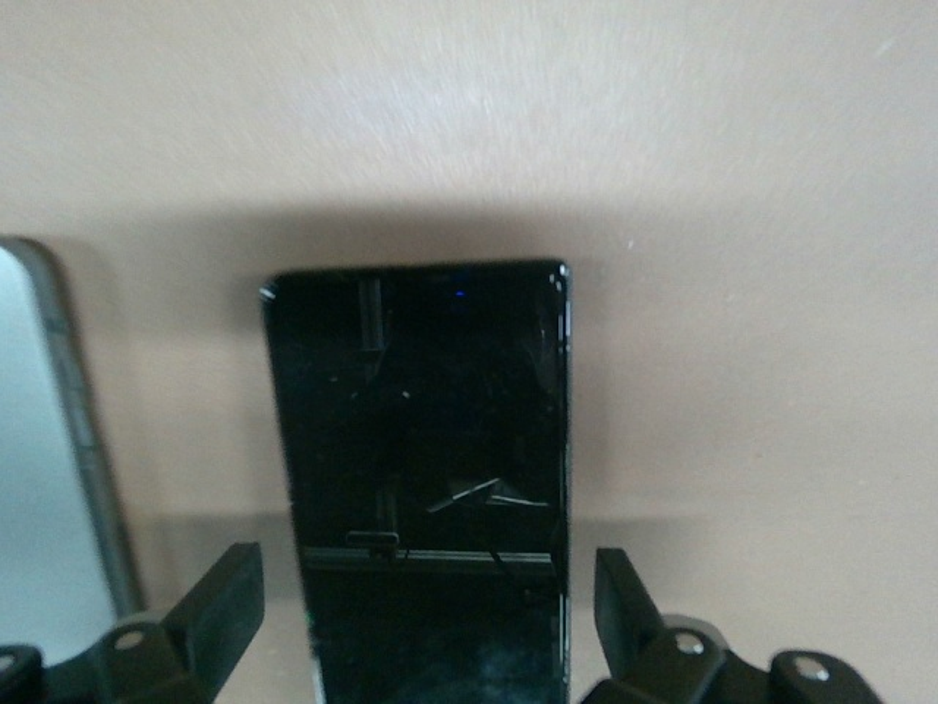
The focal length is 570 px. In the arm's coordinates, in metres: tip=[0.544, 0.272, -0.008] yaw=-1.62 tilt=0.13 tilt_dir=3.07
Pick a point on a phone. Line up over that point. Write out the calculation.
Phone: pixel (421, 385)
Where the gripper would land: (435, 560)
Offset right in the picture ≈ 0.000 m
Offset up in the picture ≈ 0.059 m
Picture right, in the arm's axes = (cos(yaw), sin(yaw)) = (cos(-1.62), sin(-1.62)) = (-0.049, -0.999)
Picture up, in the arm's axes = (-sin(yaw), cos(yaw)) = (0.999, -0.049)
Move = offset right × picture right + offset up × picture up = 0.000 × (-0.049, -0.999) + 0.059 × (0.999, -0.049) = (0.059, -0.003) m
Goal = tip + move = (0.544, 0.272) + (0.059, -0.003) = (0.603, 0.269) m
Distance to move = √(0.059² + (-0.003)²) = 0.059 m
Lined up before the move (within 0.02 m)? 0.059 ≥ 0.02, so no
